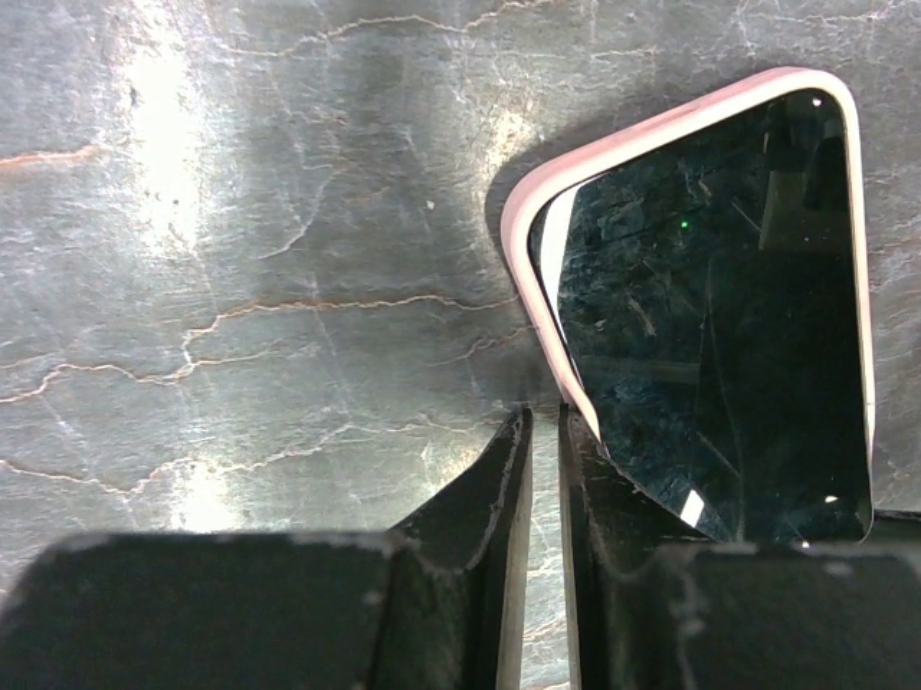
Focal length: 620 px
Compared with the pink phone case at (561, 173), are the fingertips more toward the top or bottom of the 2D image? Bottom.
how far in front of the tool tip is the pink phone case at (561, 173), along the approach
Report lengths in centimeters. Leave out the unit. 2.0
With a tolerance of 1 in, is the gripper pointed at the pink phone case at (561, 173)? No.
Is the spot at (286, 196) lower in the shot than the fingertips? No.
